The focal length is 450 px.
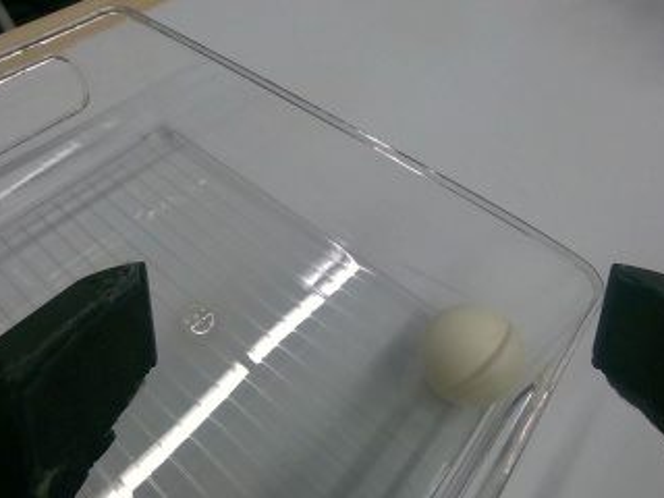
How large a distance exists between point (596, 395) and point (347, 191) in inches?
6.42

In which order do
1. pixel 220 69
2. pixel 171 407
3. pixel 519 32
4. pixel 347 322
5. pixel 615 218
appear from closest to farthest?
1. pixel 171 407
2. pixel 347 322
3. pixel 615 218
4. pixel 220 69
5. pixel 519 32

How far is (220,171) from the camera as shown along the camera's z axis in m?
0.275

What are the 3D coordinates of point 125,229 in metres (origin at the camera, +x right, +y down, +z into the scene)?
(-0.113, -0.011, 0.248)

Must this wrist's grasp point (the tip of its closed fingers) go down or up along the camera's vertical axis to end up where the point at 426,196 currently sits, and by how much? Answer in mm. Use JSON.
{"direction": "up", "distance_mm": 39}

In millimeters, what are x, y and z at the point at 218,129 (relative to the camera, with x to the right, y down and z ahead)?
(-75, -79, 298)

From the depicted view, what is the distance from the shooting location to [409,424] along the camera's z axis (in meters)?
0.191

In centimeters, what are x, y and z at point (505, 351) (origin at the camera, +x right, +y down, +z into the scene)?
(6.4, 3.8, 16.5)

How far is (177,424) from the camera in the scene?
0.620 feet

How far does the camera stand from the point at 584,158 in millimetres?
288

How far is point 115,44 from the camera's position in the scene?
0.354 metres

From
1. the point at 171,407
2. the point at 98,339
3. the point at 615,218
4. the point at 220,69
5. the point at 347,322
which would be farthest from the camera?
the point at 220,69

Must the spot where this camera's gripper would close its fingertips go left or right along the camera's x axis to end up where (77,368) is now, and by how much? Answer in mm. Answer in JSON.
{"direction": "left", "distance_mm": 46}

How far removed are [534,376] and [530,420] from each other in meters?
0.021

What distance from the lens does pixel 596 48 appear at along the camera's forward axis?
0.364m

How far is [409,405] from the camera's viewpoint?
195 mm

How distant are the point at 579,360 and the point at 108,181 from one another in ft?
0.895

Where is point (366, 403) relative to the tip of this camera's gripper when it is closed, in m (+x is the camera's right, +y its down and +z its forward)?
(0.005, 0.060, 0.082)

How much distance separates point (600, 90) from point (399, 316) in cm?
25.1

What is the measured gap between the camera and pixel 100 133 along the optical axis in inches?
11.54

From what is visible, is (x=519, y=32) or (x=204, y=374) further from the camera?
(x=519, y=32)

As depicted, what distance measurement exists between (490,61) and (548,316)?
0.220 metres

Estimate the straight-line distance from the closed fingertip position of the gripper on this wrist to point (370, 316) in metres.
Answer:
0.110

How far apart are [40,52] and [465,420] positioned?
0.398 m

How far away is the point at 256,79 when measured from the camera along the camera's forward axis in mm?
324

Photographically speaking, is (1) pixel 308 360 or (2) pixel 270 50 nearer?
(1) pixel 308 360
